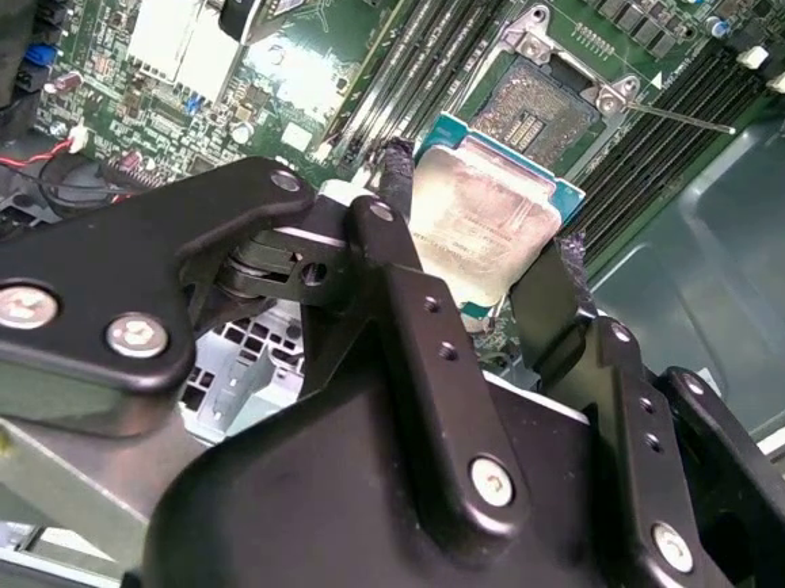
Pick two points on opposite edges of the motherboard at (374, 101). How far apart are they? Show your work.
Physical span ~ 36.3 cm
Edges: (44, 101), (773, 101)
Apparent span = 773 - 44 = 729 px
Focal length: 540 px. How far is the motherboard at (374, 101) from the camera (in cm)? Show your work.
Depth = focal length * physical span / apparent span = 540 * 36.3 / 729 = 26.9 cm
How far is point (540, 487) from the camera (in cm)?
7.5
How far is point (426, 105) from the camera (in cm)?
26.4
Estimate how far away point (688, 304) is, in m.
0.246
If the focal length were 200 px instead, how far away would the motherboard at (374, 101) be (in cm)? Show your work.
Depth = focal length * physical span / apparent span = 200 * 36.3 / 729 = 10.0 cm
